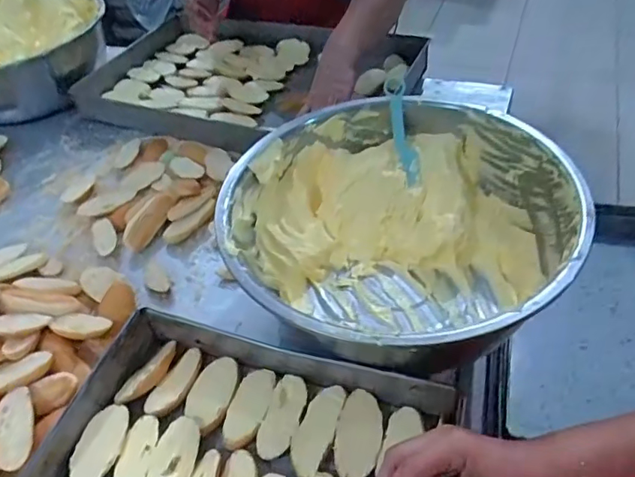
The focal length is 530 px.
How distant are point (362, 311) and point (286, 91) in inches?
21.36

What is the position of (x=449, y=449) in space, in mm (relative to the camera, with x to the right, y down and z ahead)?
(97, 155, 395)

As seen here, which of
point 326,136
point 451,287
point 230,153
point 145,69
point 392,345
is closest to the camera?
point 392,345

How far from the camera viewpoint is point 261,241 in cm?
66.7

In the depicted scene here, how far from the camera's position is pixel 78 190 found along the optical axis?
2.823 feet

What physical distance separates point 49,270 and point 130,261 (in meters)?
0.122

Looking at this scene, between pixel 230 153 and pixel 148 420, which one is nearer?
pixel 148 420

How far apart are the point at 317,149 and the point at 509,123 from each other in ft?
0.803

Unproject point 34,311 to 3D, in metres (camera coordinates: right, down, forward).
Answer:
(-0.343, 0.088, 0.640)

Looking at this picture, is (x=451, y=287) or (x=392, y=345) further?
(x=451, y=287)

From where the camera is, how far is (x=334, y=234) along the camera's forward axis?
698 mm

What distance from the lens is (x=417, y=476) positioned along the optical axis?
0.389 m

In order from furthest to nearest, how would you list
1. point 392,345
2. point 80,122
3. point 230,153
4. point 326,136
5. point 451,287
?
point 80,122 → point 230,153 → point 326,136 → point 451,287 → point 392,345

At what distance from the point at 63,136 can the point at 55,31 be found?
0.242 metres

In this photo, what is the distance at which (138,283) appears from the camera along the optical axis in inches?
27.49

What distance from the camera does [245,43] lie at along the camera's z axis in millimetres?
1123

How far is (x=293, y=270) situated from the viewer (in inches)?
26.30

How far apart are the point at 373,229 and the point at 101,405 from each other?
38.1cm

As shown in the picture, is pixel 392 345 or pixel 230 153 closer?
pixel 392 345

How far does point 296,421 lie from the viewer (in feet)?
1.753

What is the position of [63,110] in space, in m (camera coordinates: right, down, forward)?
(-0.497, -0.250, 1.029)

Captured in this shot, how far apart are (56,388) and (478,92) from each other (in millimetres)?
831

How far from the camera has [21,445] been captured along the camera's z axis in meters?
0.524
